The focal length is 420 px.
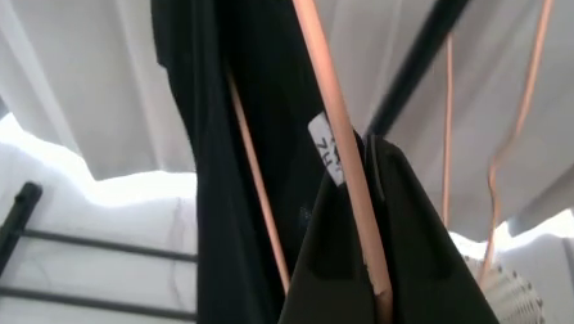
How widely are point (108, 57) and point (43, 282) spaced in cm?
60.1

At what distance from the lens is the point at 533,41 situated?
57.4 centimetres

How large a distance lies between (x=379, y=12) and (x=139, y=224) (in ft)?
2.725

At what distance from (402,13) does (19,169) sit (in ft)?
3.487

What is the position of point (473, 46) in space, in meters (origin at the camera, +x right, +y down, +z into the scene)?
(0.292, -0.181, 0.623)

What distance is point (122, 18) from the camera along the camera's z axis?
723mm

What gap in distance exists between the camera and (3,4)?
2.393ft

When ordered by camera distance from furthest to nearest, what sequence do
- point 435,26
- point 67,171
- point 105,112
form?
1. point 67,171
2. point 105,112
3. point 435,26

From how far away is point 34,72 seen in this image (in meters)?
0.874

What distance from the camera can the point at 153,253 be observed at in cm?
109.8

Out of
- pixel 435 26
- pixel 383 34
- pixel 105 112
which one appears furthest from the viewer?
pixel 105 112

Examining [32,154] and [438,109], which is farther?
[32,154]

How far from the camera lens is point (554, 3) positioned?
1.729 feet

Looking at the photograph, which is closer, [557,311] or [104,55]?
[104,55]

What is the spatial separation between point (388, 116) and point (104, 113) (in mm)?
741

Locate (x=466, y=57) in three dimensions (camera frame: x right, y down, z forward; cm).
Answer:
(28.9, -16.9, 64.1)

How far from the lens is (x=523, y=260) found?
120.9 cm

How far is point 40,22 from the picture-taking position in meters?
0.742

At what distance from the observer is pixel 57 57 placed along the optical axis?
80.7 cm

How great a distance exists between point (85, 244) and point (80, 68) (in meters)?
0.485

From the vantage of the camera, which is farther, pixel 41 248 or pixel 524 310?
pixel 41 248

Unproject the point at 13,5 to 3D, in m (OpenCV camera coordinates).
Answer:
(-0.448, -0.257, 0.714)

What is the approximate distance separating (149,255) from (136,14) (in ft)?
2.062
